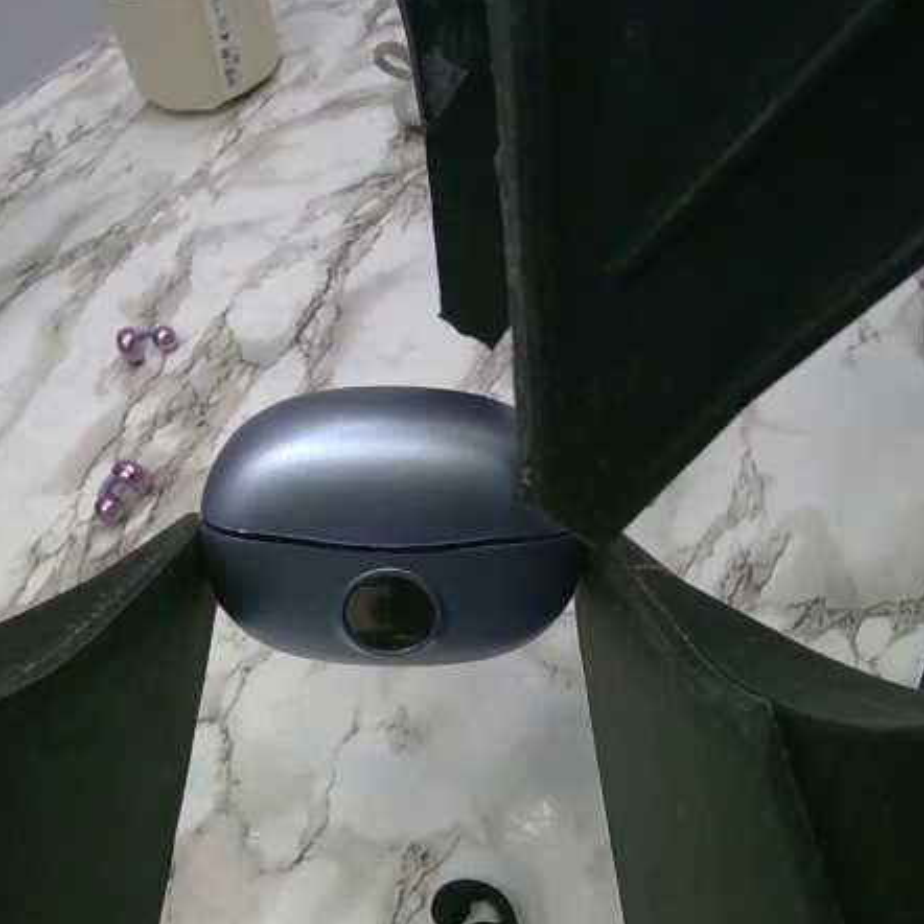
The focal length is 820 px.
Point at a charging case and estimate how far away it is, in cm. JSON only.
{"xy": [373, 536], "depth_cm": 12.3}
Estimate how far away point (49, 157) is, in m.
0.58
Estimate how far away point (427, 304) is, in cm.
41.9
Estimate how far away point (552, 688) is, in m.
0.28
